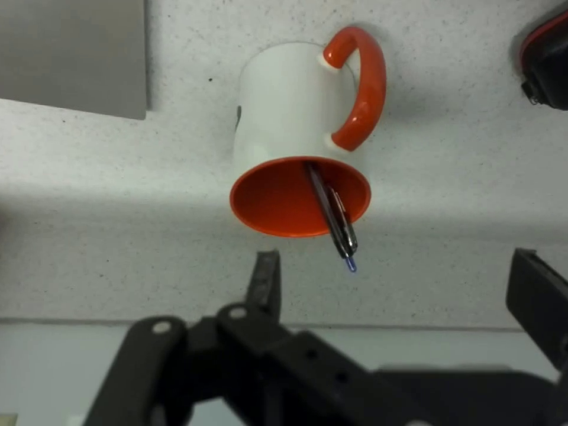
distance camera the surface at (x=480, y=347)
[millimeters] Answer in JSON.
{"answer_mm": 426}
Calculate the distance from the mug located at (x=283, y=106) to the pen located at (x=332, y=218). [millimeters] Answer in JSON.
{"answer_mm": 74}
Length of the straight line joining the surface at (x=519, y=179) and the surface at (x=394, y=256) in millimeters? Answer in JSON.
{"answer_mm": 146}
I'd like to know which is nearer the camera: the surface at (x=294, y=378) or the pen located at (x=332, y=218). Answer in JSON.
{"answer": "surface at (x=294, y=378)"}
